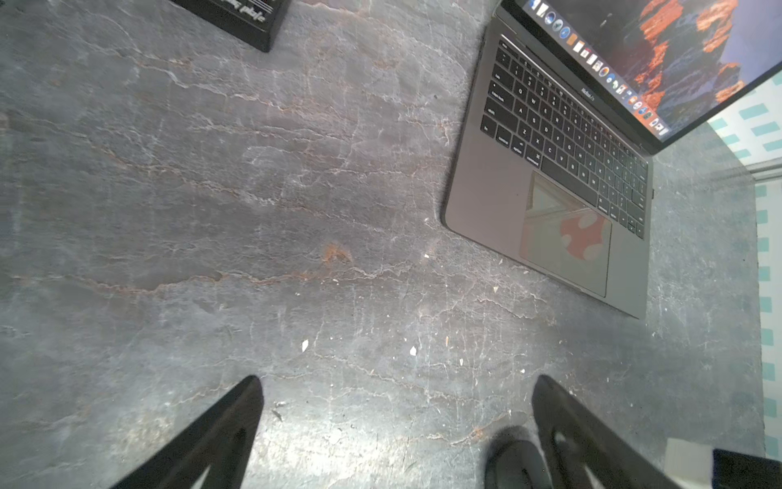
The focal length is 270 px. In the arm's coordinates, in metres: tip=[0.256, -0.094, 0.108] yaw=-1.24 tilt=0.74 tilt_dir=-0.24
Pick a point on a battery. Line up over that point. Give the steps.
Battery: at (251, 19)
Spot straight below the gripper: (330, 338)
Gap right in the picture ≈ -0.058 m
Gap up in the picture ≈ 0.182 m
Picture right, in the arm's axes = (cos(yaw), sin(yaw)) = (cos(-1.24), sin(-1.24)) = (0.325, -0.946)
Picture up, in the arm's axes = (-sin(yaw), cos(yaw)) = (0.946, 0.325)
Move = gap right * picture right + gap up * picture up = -0.058 * (0.325, -0.946) + 0.182 * (0.946, 0.325) = (0.153, 0.114) m
New position = tip + move = (0.256, -0.094) + (0.153, 0.114) = (0.409, 0.020) m
Distance to move = sqrt(0.153^2 + 0.114^2) = 0.191 m
Lined up to begin with (within 0.02 m)? 0.191 >= 0.02, so no
